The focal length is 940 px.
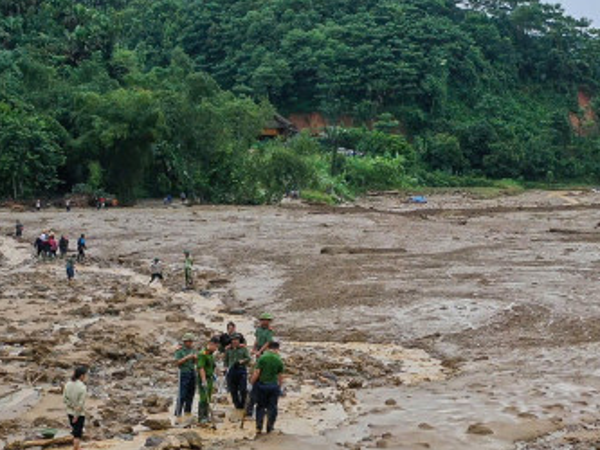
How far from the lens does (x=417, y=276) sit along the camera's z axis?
30.3 m

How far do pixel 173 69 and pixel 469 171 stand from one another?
84.0ft

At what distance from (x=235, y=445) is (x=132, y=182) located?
47.8 m

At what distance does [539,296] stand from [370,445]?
14255 millimetres

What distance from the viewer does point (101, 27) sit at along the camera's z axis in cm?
7688

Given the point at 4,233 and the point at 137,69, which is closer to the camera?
the point at 4,233

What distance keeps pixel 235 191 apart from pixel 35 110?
13.6 m

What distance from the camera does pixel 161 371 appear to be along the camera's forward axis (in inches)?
716

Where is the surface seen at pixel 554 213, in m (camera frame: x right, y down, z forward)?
(15.17, -0.66, 55.58)

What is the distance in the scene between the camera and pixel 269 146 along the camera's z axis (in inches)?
2513

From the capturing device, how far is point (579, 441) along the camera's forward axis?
13179mm

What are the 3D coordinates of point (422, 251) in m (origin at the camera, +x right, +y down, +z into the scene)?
(4.91, 1.07, 37.36)

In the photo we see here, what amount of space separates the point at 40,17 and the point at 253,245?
48686mm

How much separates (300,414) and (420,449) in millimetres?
2791

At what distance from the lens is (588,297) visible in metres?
25.9

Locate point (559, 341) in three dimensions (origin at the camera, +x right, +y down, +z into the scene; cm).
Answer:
(571, 256, 2027)

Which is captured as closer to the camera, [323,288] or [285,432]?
[285,432]

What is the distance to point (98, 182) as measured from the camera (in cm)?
5879

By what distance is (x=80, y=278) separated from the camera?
31162mm

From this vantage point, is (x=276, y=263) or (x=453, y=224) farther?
(x=453, y=224)

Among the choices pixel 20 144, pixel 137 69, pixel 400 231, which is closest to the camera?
pixel 400 231

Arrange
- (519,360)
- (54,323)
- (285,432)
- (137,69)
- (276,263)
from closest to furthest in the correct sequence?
(285,432)
(519,360)
(54,323)
(276,263)
(137,69)

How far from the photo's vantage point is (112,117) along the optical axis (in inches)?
2296
